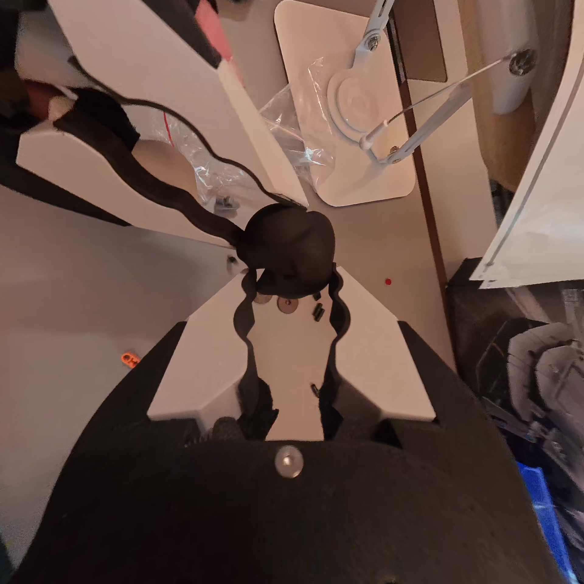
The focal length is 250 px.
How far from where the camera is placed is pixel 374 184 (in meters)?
0.313

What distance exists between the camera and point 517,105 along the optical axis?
14.8 centimetres

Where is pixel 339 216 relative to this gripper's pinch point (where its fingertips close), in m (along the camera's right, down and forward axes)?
(0.057, -0.076, 0.143)

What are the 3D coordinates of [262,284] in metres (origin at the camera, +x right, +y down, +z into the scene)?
(-0.015, -0.004, 0.126)

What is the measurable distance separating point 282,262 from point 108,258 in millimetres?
170

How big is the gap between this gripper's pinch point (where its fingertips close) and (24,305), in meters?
0.199

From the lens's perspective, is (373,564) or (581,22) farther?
(581,22)

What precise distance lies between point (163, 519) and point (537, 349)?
0.397m

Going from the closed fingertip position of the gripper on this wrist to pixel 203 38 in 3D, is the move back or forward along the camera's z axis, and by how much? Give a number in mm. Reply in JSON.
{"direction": "back", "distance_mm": 81}

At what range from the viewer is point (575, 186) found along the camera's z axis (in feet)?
0.436

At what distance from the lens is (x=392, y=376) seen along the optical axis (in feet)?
0.235

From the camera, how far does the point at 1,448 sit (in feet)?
0.565

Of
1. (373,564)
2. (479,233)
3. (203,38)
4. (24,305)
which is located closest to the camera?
(373,564)

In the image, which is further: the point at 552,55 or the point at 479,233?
the point at 479,233

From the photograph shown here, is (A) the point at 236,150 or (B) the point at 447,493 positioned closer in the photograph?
(B) the point at 447,493

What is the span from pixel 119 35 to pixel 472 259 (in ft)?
1.488

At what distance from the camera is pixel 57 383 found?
0.609 feet

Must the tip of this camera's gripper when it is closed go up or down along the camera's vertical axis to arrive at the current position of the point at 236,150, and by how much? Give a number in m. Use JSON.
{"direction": "up", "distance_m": 0.040}

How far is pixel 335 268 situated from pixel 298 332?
0.157 m

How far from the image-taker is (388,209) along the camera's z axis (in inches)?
12.91

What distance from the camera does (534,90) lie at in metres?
0.139

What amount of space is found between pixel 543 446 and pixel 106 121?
51.4 centimetres

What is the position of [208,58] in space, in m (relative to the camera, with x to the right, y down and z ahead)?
(-0.025, -0.071, 0.074)

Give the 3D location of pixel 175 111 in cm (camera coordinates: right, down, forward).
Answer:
(-4.0, -6.1, 8.3)

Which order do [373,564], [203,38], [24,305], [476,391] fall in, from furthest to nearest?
[476,391]
[24,305]
[203,38]
[373,564]

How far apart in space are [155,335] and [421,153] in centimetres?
41.3

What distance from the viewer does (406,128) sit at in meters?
0.337
